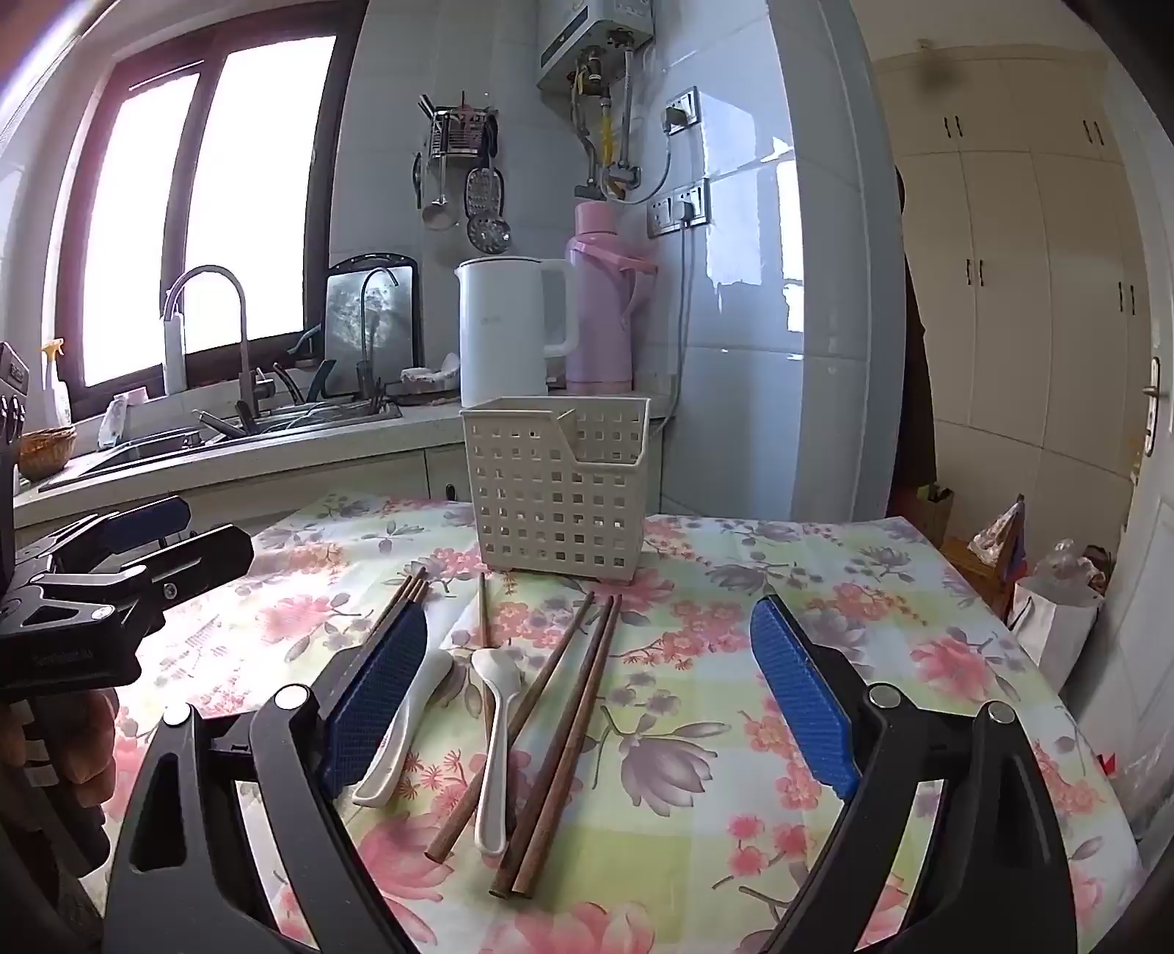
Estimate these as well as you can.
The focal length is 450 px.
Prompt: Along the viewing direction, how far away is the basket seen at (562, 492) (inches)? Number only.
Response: 14.3

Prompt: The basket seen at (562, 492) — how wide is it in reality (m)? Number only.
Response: 0.148

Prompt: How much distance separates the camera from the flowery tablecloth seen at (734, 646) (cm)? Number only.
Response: 29.4

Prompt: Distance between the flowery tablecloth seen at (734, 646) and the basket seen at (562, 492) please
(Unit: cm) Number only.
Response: 17.8

